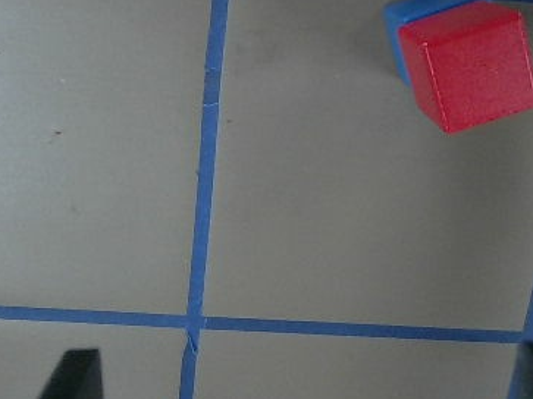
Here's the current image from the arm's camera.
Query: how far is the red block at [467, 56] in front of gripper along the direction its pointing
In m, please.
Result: 0.178m.
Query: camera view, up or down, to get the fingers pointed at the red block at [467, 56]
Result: Up.
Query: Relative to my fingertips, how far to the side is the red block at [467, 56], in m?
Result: 0.090m right.
